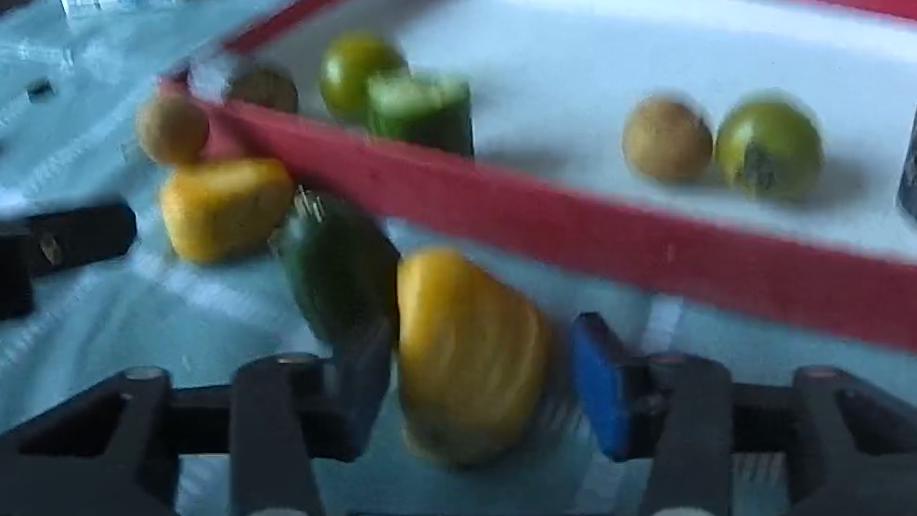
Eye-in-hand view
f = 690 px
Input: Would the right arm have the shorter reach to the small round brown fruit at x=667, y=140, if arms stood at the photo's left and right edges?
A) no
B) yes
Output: B) yes
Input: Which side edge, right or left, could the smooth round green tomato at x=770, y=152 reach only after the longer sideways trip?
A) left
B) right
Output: A) left
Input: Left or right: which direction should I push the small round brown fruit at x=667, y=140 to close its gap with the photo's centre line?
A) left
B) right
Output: A) left
